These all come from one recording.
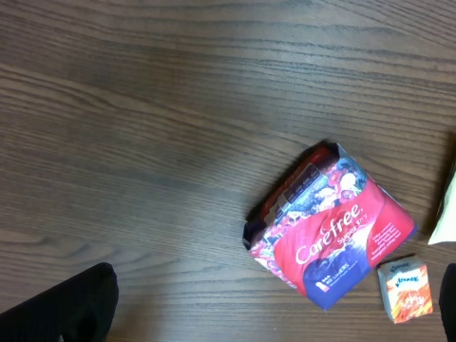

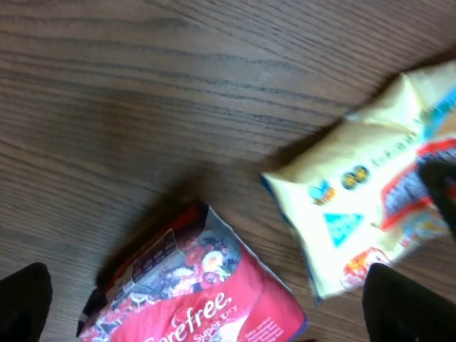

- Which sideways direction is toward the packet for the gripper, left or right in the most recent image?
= right
